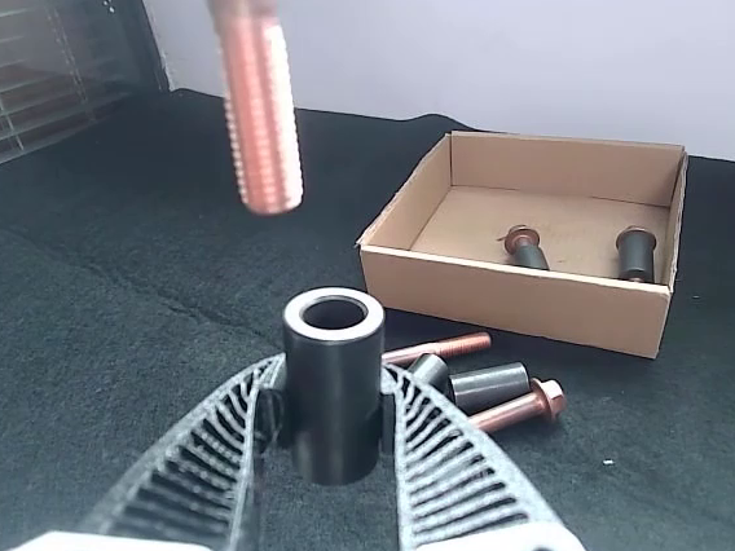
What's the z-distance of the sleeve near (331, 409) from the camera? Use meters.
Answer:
Approx. 0.117m
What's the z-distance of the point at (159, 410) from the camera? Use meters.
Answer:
Approx. 0.297m
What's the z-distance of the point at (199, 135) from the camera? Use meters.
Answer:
Approx. 0.609m
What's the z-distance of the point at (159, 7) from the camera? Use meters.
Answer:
Approx. 0.673m
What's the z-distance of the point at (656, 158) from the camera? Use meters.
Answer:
Approx. 0.380m
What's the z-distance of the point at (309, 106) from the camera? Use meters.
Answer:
Approx. 0.630m
